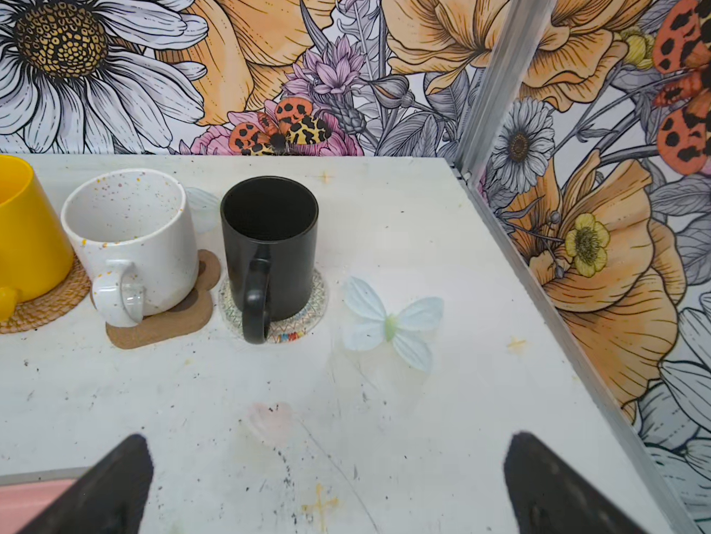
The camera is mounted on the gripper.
In the direction the fingers point, how far is the paw-shaped coaster near (185, 318) ahead of the jaws?
Answer: 8.3 inches
gripper pushed 3 inches where it points... still short of the yellow cup near (12, 262)?
Answer: yes
How far do the arm's fingertips sit from the pale woven coaster near (38, 311)?
Answer: 13.7 inches
What's the depth to the black cup near (268, 208)?
Answer: 13.4 inches
What is the current distance between the fingertips and the speckled cup near (128, 225)?
Answer: 12.6 inches
